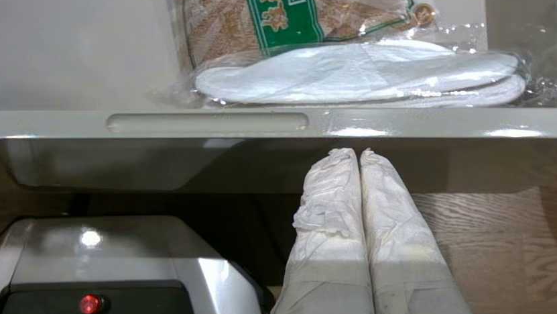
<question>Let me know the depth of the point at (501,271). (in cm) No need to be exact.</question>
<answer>76 cm.</answer>
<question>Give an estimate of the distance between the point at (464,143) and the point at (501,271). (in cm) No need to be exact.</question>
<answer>63 cm.</answer>
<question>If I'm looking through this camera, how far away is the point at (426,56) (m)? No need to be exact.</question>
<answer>0.42 m.</answer>
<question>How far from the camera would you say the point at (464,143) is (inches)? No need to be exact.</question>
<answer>10 in.</answer>
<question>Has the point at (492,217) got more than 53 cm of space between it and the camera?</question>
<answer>Yes.</answer>
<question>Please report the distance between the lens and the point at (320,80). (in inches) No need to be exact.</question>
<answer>14 in.</answer>
